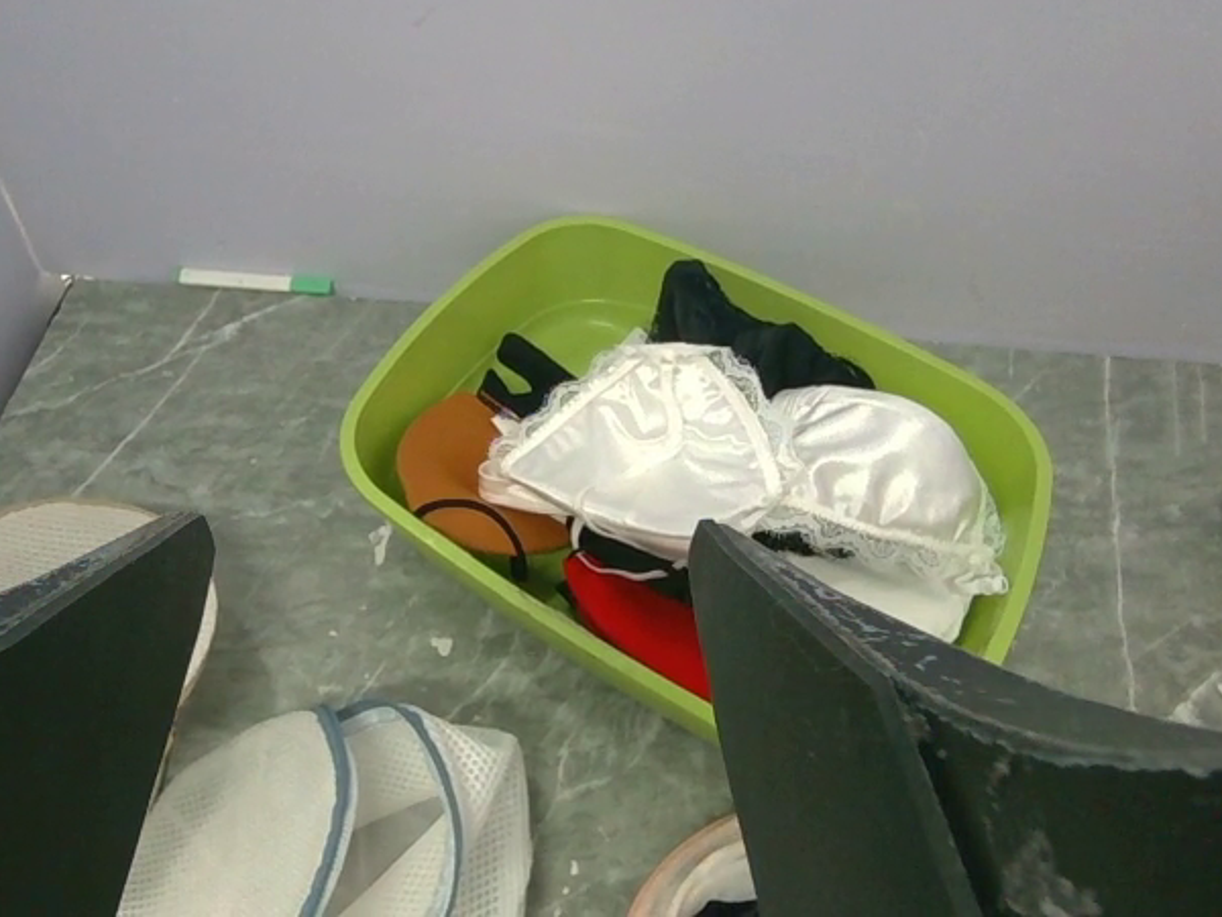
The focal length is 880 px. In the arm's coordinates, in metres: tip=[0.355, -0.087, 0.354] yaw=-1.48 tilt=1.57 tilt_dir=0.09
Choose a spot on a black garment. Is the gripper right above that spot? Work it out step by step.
Black garment: pixel (699, 316)
Going straight down, the gripper lands: below the picture
Gap right in the picture ≈ 0.136 m
Gap up in the picture ≈ 0.309 m
Picture right, in the arm's axes = (cos(yaw), sin(yaw)) = (cos(-1.48), sin(-1.48)) = (0.091, -0.996)
Picture up, in the arm's axes = (-sin(yaw), cos(yaw)) = (0.996, 0.091)
Move = gap right × picture right + gap up × picture up = 0.136 × (0.091, -0.996) + 0.309 × (0.996, 0.091) = (0.320, -0.107) m
Target = tip + move = (0.355, -0.087) + (0.320, -0.107) = (0.675, -0.194) m
Distance to move = √(0.320² + (-0.107)²) = 0.337 m
Lined up (within 0.02 m)? 0.337 ≥ 0.02, so no
